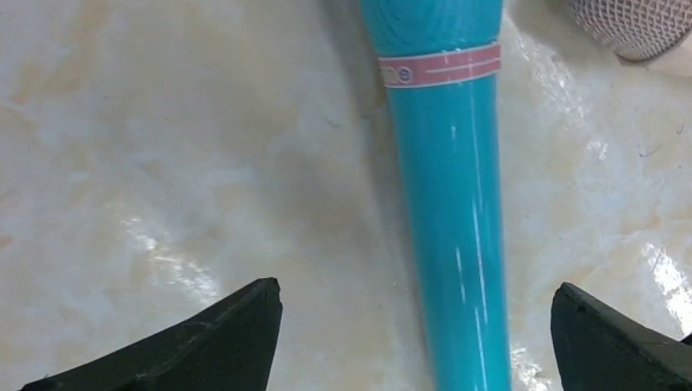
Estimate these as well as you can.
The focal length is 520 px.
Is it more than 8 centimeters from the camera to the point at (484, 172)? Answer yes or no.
yes

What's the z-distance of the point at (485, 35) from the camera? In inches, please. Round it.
Maybe 6 inches.

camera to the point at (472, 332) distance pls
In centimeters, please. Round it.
It's roughly 18 centimeters from the lens.

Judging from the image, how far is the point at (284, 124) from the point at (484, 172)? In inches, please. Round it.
About 3 inches apart.

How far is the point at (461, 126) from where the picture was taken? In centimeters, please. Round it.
16 centimeters or so.

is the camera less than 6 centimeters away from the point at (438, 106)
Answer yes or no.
no

